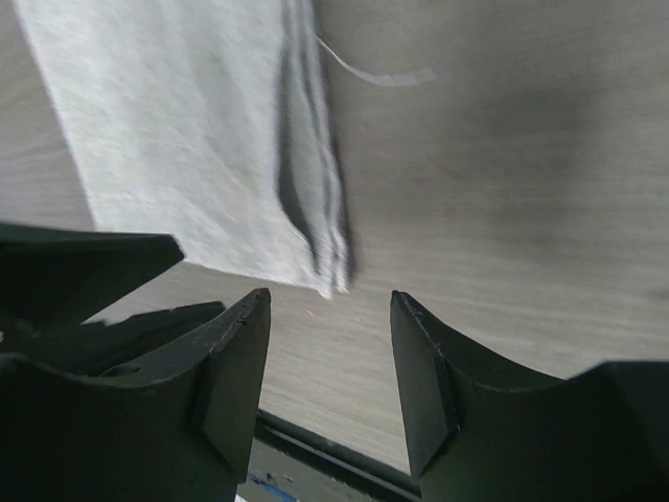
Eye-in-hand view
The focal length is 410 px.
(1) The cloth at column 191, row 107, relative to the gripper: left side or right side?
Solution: left
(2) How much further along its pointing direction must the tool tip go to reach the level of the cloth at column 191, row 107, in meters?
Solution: 0.132
